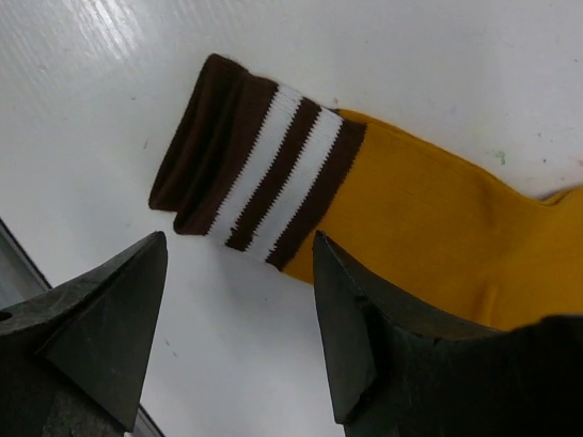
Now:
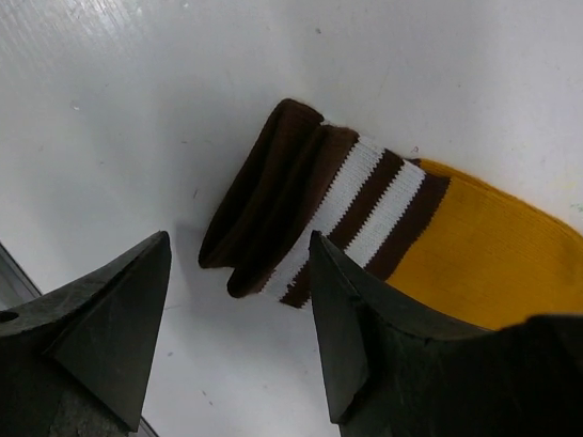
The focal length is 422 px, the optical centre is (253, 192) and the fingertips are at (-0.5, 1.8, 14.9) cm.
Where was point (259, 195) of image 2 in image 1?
[195, 140]
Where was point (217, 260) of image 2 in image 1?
[162, 201]
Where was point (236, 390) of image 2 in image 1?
[195, 340]
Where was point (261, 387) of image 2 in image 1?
[217, 336]
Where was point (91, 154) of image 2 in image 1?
[56, 111]
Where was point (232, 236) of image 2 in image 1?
[174, 179]
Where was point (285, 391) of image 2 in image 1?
[240, 341]
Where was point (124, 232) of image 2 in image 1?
[85, 182]
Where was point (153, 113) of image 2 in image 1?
[106, 73]
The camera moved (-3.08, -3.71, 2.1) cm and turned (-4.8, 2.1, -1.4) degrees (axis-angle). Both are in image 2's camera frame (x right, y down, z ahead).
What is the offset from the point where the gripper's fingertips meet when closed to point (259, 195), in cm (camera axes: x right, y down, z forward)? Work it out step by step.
In image 1: (195, 140)
Lens distortion: small
Corrected for the turn = (195, 140) rotated by (4.8, -2.1, 1.4) degrees = (180, 102)
Disparity in y = 102 − 195 = -93 px
Pixels from centre = 102 − 192 = -90 px
Depth = (focal length × move down − pixels from centre × move ahead) / disparity = (422 × (-3.71) − (-90) × 2.1) / (-93) = (-1565.62 − (-189)) / (-93) = -1376.62 / (-93) = 14.8 cm
Right of the camera = (x − centre x) × depth / focal length = (259 − 253) × 14.8 / 422 = 0.2 cm
Down from the camera = (y − centre y) × depth / focal length = (195 − 192) × 14.8 / 422 = 0.1 cm
From the fingertips = (right, down, depth) − fingertips = (0.2, 0.1, 14.8) − (-0.5, 1.8, 14.9) = (0.7, -1.7, -0.1) cm
Would the fingertips close on that exact spot? maybe
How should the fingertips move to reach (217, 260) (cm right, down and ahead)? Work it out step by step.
In image 1: (162, 201)
Lens distortion: small
Corrected for the turn = (162, 201) rotated by (4.8, -2.1, 1.4) degrees = (146, 163)
Disparity in y = 163 − 260 = -97 px
Pixels from centre = 163 − 192 = -29 px
Depth = (focal length × move down − pixels from centre × move ahead) / disparity = (422 × (-3.71) − (-29) × 2.1) / (-97) = (-1565.62 − (-60.9)) / (-97) = -1504.72 / (-97) = 15.5 cm
Right of the camera = (x − centre x) × depth / focal length = (217 − 253) × 15.5 / 422 = -1.3 cm
Down from the camera = (y − centre y) × depth / focal length = (260 − 192) × 15.5 / 422 = 2.5 cm
From the fingertips = (right, down, depth) − fingertips = (-1.3, 2.5, 15.5) − (-0.5, 1.8, 14.9) = (-0.8, 0.7, 0.6) cm
Would the fingertips close on that exact spot? yes
